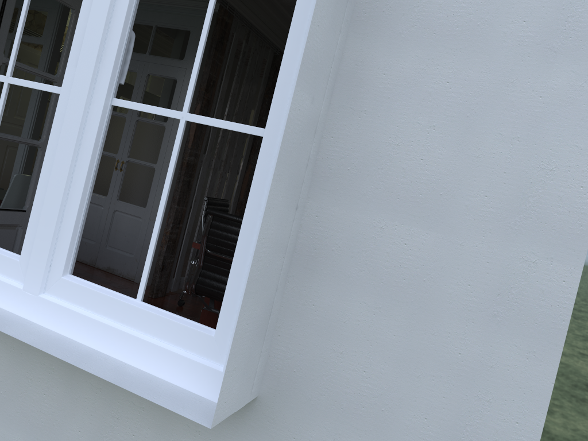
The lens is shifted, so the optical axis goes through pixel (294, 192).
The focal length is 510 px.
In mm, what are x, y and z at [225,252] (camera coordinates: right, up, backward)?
(-449, -398, -3323)

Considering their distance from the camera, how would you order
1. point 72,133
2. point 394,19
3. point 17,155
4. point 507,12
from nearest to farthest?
point 507,12 → point 394,19 → point 72,133 → point 17,155

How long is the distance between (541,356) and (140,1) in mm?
5219

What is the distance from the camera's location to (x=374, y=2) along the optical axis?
4.61ft

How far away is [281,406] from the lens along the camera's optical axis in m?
1.40

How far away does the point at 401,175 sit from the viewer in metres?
1.34

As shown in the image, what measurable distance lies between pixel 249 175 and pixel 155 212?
49.1 inches

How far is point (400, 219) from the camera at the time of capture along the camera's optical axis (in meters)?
1.33

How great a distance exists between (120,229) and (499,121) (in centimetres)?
456

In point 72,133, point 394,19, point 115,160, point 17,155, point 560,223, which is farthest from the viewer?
point 115,160

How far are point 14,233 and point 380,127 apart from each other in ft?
9.20

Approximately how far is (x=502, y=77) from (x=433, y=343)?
0.69 m

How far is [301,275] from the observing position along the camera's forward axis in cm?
142

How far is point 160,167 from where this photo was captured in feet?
16.6

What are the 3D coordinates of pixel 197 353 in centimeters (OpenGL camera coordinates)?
(-26, -44, -137)

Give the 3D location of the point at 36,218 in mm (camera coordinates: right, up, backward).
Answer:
(-819, -84, -1617)

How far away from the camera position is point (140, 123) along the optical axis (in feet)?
17.1

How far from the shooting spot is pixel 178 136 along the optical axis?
1.48m

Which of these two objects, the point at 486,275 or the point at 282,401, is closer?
the point at 486,275

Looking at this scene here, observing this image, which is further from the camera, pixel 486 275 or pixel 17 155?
pixel 17 155

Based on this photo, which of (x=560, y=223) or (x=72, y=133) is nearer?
(x=560, y=223)

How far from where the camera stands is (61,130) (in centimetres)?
159

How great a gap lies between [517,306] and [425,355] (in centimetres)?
26
